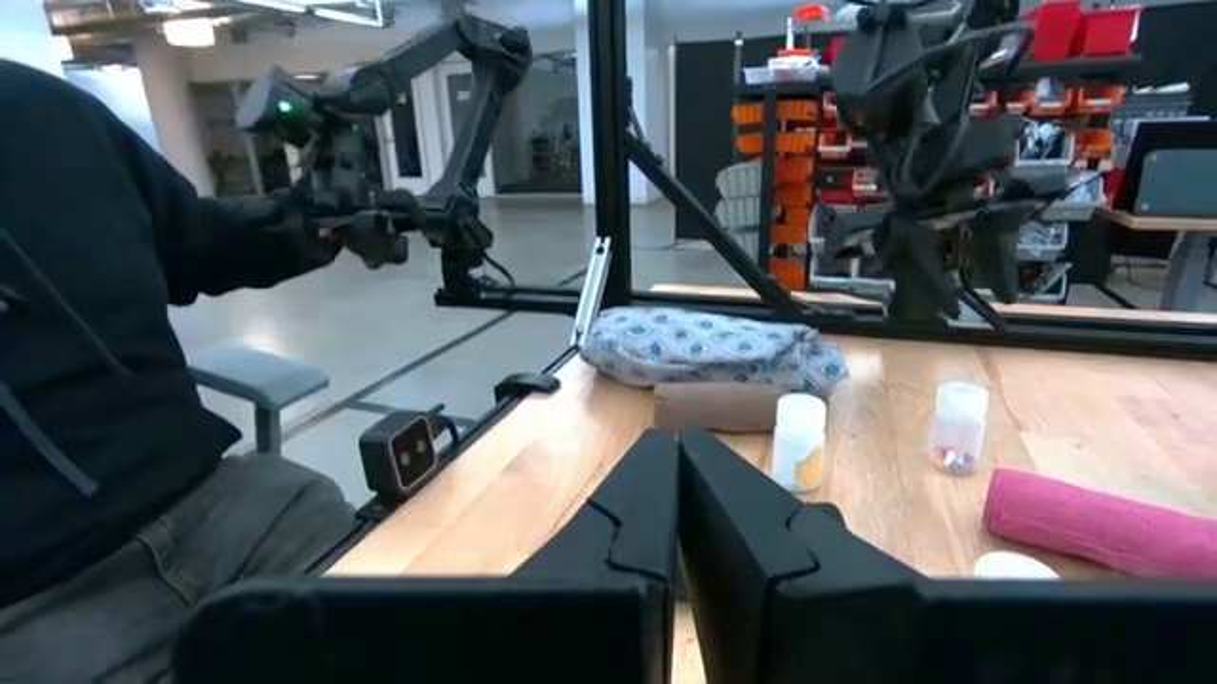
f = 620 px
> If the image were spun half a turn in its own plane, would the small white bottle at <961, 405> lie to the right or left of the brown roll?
Left.
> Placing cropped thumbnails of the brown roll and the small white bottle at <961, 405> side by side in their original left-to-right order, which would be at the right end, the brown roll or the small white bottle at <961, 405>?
The small white bottle.
